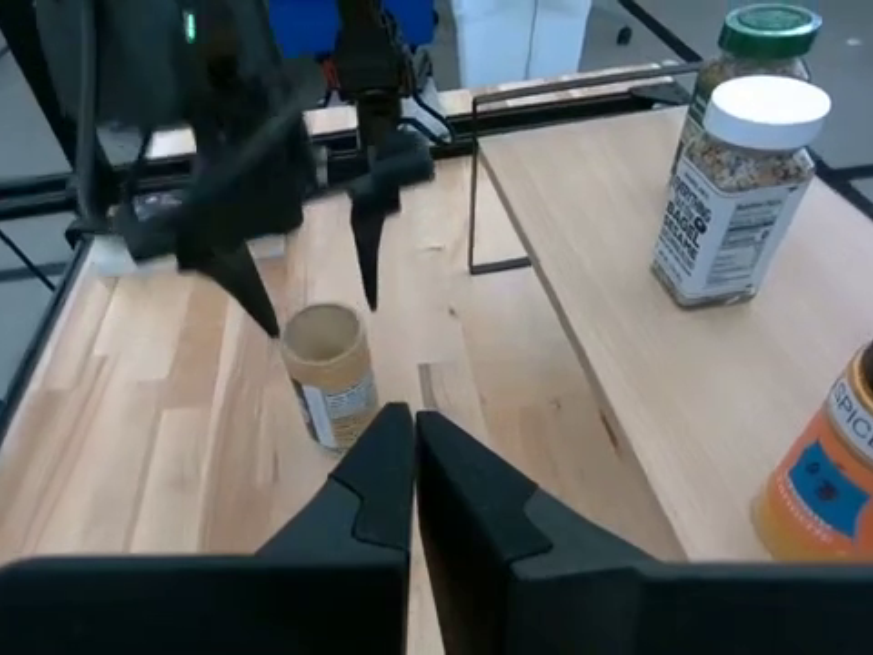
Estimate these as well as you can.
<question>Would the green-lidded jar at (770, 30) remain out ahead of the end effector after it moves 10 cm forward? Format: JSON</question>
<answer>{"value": true}</answer>
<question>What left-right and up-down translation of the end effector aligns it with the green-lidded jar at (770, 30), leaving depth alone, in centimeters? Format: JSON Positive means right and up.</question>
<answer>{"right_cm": 19.9, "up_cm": 9.6}</answer>
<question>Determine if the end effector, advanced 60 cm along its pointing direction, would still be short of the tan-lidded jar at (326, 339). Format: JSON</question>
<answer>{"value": false}</answer>
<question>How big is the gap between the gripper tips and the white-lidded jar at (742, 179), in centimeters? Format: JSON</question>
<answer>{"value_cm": 23.5}</answer>
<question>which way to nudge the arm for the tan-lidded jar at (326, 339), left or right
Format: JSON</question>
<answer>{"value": "left"}</answer>
